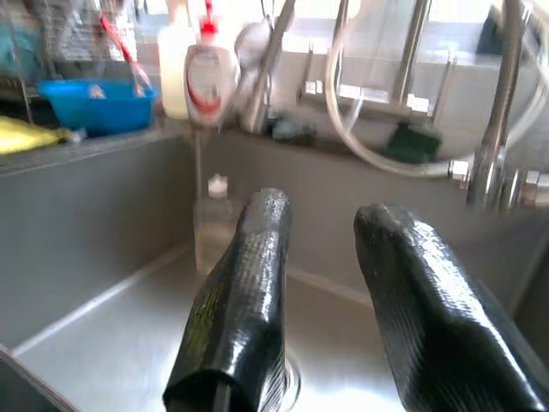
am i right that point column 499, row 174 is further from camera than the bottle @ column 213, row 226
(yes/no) no
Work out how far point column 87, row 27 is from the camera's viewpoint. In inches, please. 23.0 inches
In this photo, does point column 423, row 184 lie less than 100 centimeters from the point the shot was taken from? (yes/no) yes
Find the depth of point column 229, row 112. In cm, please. 56.8 centimeters
